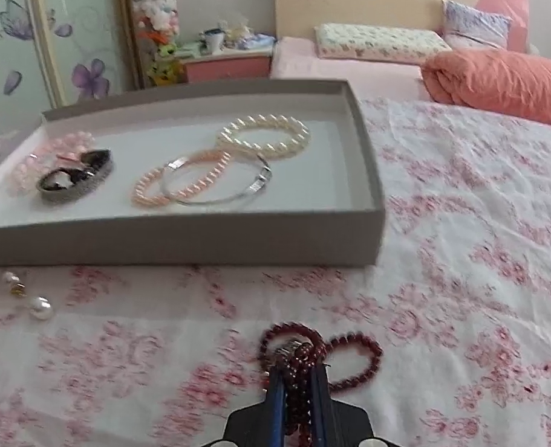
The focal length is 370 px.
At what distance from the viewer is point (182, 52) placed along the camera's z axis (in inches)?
72.13

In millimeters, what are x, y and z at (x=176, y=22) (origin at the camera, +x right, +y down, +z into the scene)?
(-567, -1170, 1869)

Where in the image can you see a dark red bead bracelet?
[352,360]

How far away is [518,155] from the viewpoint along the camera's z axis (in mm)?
285

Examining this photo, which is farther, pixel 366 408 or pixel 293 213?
pixel 293 213

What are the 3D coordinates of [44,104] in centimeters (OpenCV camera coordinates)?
(-97.8, -54.5, 131.8)

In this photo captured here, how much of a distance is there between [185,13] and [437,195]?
221.6cm

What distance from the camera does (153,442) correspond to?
0.117 metres

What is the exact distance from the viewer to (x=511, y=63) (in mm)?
937

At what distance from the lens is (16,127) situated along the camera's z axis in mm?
1159

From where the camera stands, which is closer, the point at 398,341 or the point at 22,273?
the point at 398,341

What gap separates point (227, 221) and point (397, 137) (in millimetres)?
194

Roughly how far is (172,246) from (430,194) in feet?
0.540

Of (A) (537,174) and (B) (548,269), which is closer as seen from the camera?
(B) (548,269)

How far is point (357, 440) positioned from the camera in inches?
2.71

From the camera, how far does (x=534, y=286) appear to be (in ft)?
0.540

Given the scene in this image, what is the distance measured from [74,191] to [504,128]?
0.402m

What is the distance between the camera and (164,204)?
0.232 metres
